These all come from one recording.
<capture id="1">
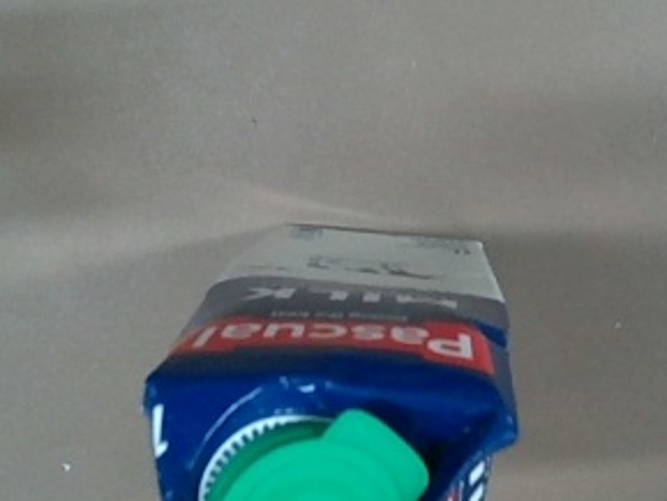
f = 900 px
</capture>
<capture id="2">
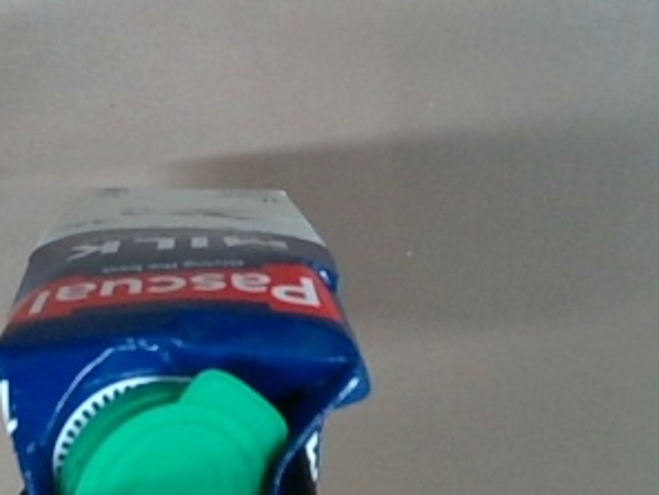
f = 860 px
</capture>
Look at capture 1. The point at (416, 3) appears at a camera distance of 30.7 cm.
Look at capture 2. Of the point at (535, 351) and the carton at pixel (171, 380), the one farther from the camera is the point at (535, 351).
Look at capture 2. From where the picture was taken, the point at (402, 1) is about 37.5 cm away.
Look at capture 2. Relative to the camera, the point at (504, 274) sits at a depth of 41.0 cm.
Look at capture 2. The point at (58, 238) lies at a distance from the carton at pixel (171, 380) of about 5.4 cm.
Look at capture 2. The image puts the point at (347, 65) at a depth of 37.9 cm.
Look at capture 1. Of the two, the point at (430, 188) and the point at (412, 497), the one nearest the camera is the point at (412, 497).
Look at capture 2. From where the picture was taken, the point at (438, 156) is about 39.3 cm away.
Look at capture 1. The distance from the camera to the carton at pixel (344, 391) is 13.3 cm.
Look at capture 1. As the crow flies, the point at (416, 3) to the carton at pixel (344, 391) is 20.5 cm.
